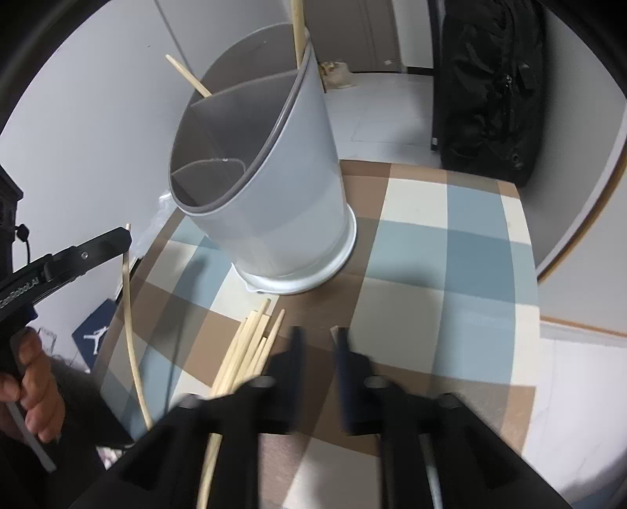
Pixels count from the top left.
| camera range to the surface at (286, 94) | 98 millimeters |
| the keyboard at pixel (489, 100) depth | Not in the image |
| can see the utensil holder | YES |
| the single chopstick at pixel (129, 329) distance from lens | 134 millimeters |
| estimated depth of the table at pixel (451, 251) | 179 millimeters |
